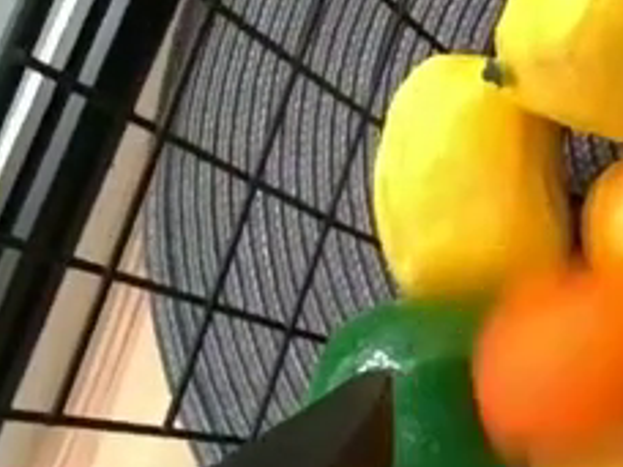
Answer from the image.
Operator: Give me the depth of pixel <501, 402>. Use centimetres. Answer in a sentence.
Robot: Relative to the camera, pixel <501, 402> sits at a depth of 17.5cm.
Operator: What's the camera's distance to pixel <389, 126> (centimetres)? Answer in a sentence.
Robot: The scene depth at pixel <389, 126> is 21.4cm.
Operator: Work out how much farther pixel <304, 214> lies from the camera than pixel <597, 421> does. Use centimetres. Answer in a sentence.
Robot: The additional distance from the camera to pixel <304, 214>, beyond pixel <597, 421>, is 9.9cm.
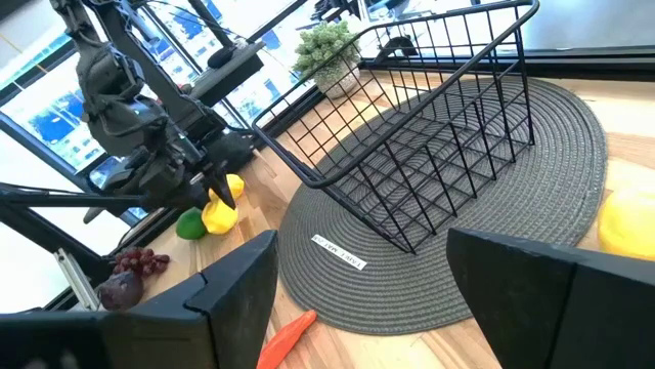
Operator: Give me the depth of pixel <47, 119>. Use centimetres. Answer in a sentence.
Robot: Relative to the camera, pixel <47, 119> sits at a depth of 250.8cm.
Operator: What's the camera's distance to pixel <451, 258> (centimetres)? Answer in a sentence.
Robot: The scene depth at pixel <451, 258> is 10.1cm.
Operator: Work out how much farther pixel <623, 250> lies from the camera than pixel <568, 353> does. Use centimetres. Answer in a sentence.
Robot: The additional distance from the camera to pixel <623, 250>, beyond pixel <568, 353>, is 12.0cm.
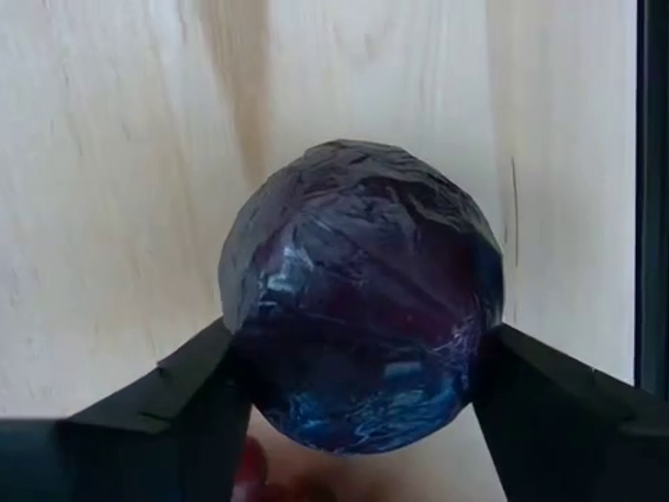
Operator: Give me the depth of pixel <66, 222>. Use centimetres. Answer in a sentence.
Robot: Relative to the camera, pixel <66, 222> sits at a depth of 10.9cm.
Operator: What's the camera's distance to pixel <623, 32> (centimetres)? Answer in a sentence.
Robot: The scene depth at pixel <623, 32> is 13.7cm.
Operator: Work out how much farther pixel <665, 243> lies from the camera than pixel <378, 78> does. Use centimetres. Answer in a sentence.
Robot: The additional distance from the camera to pixel <665, 243>, beyond pixel <378, 78>, is 3.7cm.
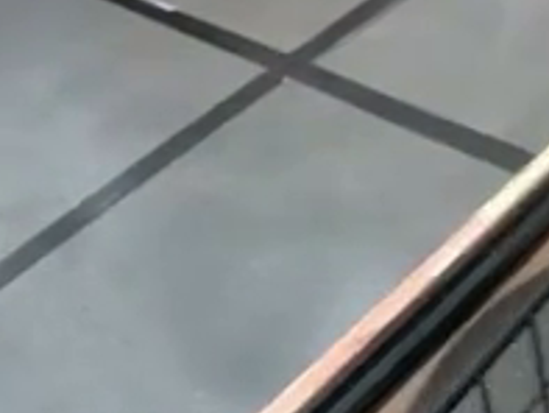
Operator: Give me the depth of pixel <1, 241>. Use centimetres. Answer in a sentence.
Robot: Relative to the camera, pixel <1, 241> sits at a depth of 194.4cm.
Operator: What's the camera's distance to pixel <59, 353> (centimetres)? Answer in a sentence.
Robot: The scene depth at pixel <59, 353> is 166.3cm.
